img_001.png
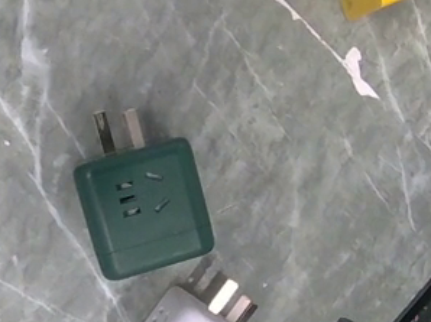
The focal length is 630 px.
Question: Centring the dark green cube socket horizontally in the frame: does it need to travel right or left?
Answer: right

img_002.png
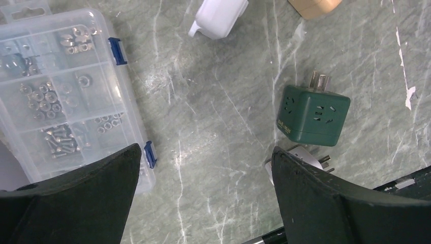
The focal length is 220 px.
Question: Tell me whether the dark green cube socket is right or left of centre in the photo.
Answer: right

